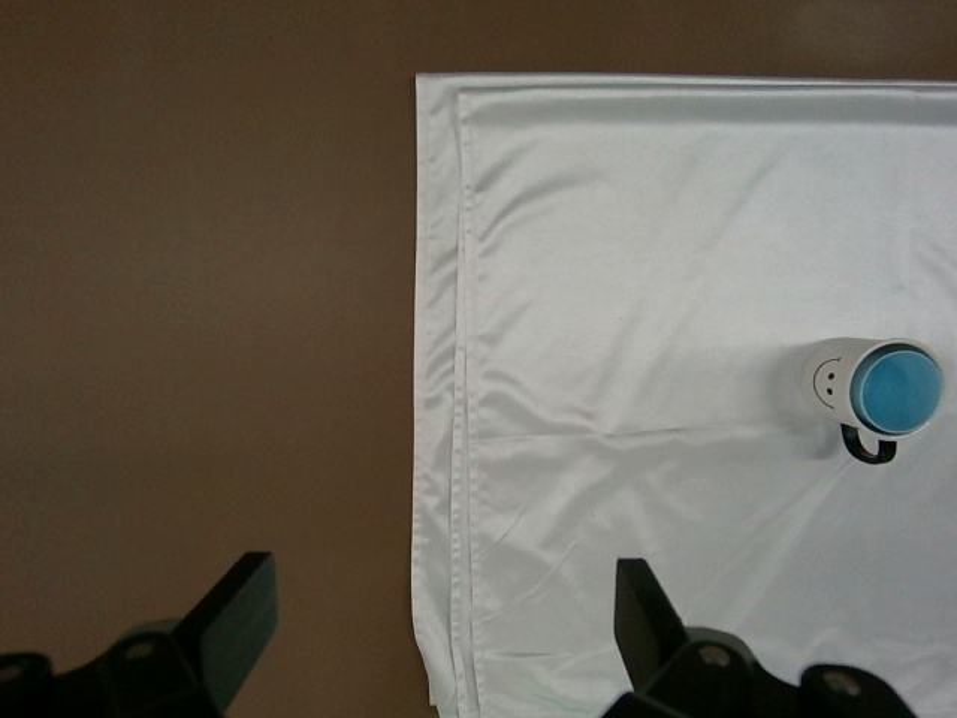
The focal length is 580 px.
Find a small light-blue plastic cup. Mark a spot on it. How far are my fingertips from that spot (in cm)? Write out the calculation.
Where the fingertips would meet: pixel (446, 584), depth ~ 16.4 cm
Small light-blue plastic cup: pixel (899, 382), depth ~ 52.3 cm
Forward = object depth - fingertip depth = 52.3 - 16.4 = 35.9 cm
Right of the fingertips ~ 38.9 cm
Down from the fingertips ~ -4.7 cm
Total distance = sqrt(forward**2 + right**2 + down**2) = sqrt(35.9**2 + 38.9**2 + (-4.7)**2) = 53.1 cm
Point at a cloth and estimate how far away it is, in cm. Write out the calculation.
Position in the image: (643, 246)
Opposite edges: (684, 78), (684, 618)
Span in the image = 618 - 78 = 540 px
Physical span ~ 57.4 cm
Depth = focal length * physical span / span in the image = 580 * 57.4 / 540 = 61.7 cm
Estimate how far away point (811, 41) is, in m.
0.58
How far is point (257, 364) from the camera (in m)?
0.61
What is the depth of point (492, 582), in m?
0.63
